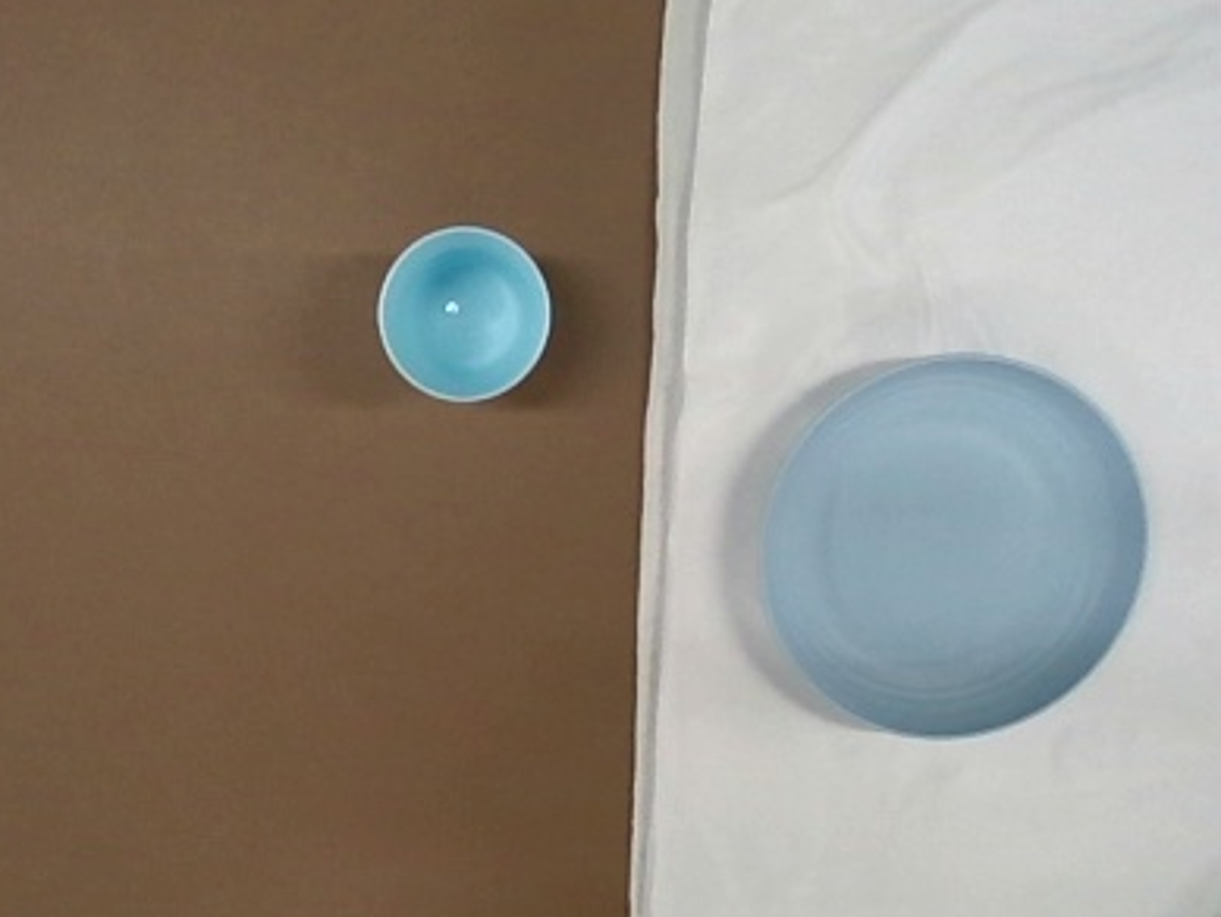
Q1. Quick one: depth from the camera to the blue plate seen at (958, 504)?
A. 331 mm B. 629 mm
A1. B

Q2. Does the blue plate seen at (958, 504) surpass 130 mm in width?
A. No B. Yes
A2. B

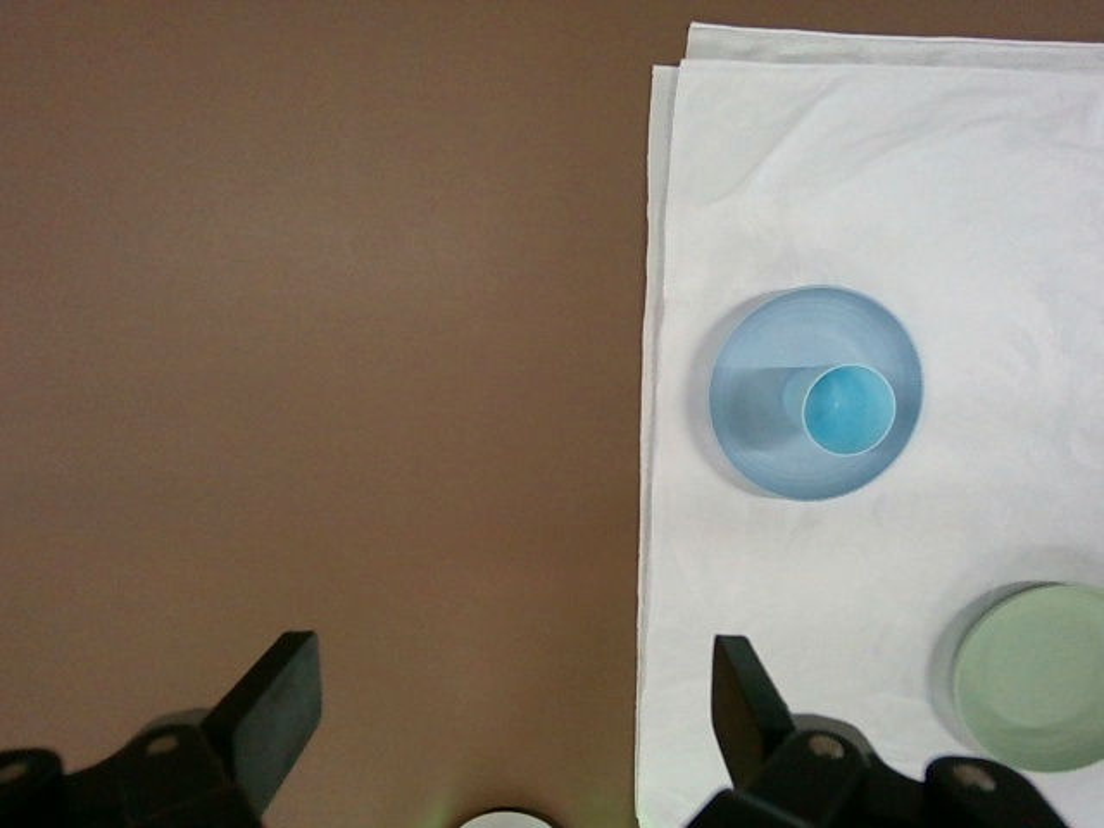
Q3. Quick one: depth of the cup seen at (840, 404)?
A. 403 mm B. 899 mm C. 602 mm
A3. C

